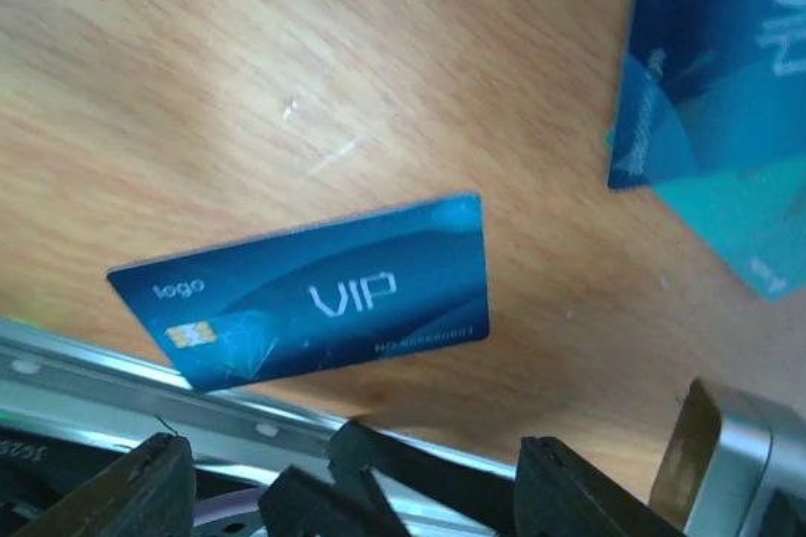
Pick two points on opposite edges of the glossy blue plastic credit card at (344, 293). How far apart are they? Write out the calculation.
True size: about 8.5 cm
Opposite edges: (150, 335), (485, 263)
Apparent size = sqrt((485 - 150)^2 + (335 - 263)^2) = 343 px
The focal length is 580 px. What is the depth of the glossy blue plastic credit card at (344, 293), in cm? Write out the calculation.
Depth = focal length * true size / apparent size = 580 * 8.5 / 343 = 14.4 cm
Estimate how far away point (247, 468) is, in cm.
20.4
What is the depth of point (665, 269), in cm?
14.5
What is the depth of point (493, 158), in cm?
11.6
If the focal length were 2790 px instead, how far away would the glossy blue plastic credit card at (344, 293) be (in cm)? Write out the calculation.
Depth = focal length * true size / apparent size = 2790 * 8.5 / 343 = 69.1 cm
